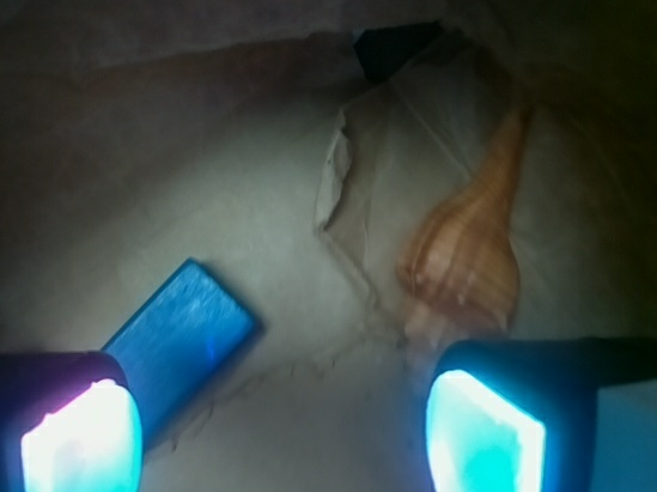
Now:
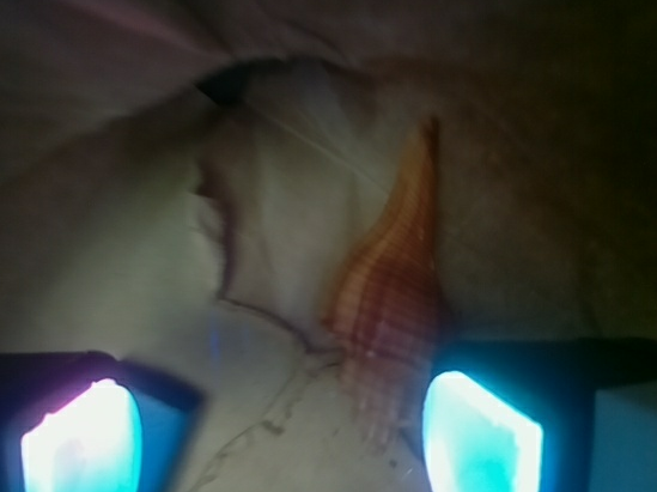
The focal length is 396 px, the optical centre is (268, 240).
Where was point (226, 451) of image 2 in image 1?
[266, 377]
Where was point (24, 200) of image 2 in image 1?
[180, 93]
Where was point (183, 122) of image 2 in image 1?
[330, 82]
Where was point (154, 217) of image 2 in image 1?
[276, 151]
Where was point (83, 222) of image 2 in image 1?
[214, 133]
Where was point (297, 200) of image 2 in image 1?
[408, 178]
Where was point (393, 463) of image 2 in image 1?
[409, 443]
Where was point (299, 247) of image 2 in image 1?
[397, 218]
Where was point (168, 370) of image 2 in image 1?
[240, 285]
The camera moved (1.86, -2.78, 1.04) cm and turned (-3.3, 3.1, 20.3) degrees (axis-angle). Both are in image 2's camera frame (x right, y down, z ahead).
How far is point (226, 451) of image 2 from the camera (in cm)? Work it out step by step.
Match in image 1: (266, 377)
Lens distortion: small
Without the rotation = (266, 377) rotated by (3.3, -3.1, -20.3) degrees = (288, 348)
Parallax in y = 348 − 451 = -103 px
Pixels from centre = 348 − 240 = 108 px
Depth = (focal length × move down − pixels from centre × move ahead) / parallax = (396 × (-2.78) − 108 × 1.04) / (-103) = (-1100.88 − 112.32) / (-103) = -1213.2 / (-103) = 11.8 cm
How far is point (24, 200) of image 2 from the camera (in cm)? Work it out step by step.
Match in image 1: (180, 93)
Lens distortion: too large to triangulate
Depth by eye ≈ 10.6 cm
